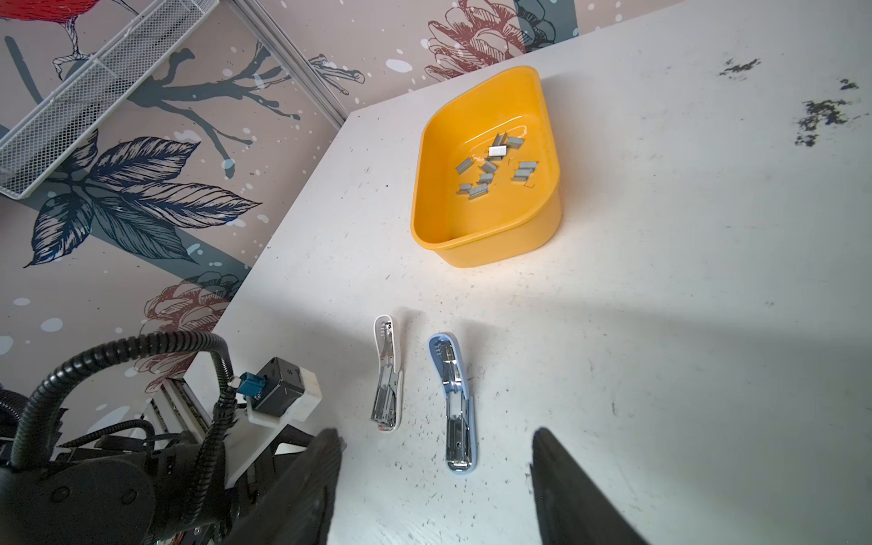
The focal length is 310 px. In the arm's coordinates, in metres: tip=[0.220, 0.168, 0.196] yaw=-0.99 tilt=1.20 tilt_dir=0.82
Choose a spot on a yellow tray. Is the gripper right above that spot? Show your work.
Yellow tray: at (504, 105)
Going straight down, the gripper lands at: (566, 486)
Error right in the image ≈ 0.035 m (as if seen from straight overhead; perspective puts the point's pixel left of the landing spot)
Error up in the image ≈ 0.409 m
Image right, in the arm's axes = (cos(yaw), sin(yaw)) = (cos(-0.99), sin(-0.99)) = (0.549, -0.836)
Image up, in the arm's axes = (-sin(yaw), cos(yaw)) = (0.836, 0.549)
Move = error right × image right + error up × image up = 0.035 × (0.549, -0.836) + 0.409 × (0.836, 0.549) = (0.361, 0.195) m
Target = tip + move = (0.220, 0.168) + (0.361, 0.195) = (0.581, 0.363) m
Distance to move = √(0.361² + 0.195²) = 0.410 m
Lined up (within 0.02 m)? 0.410 ≥ 0.02, so no
